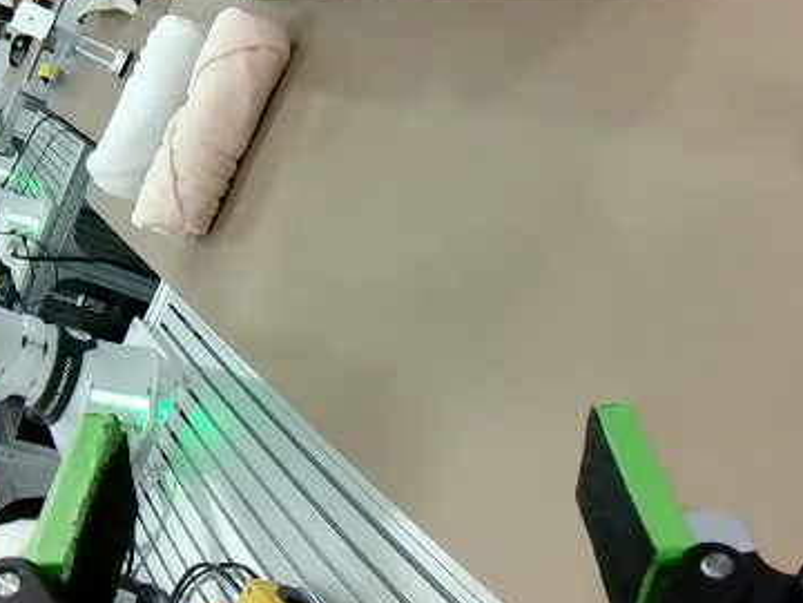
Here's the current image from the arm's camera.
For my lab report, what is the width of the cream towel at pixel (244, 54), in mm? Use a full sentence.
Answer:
For the cream towel at pixel (244, 54), the width is 70 millimetres.
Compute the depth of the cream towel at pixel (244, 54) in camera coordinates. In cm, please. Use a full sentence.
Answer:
Relative to the camera, the cream towel at pixel (244, 54) sits at a depth of 68.7 centimetres.
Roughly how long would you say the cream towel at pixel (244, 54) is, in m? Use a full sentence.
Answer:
Measured along its longest side, the cream towel at pixel (244, 54) is about 0.211 metres.
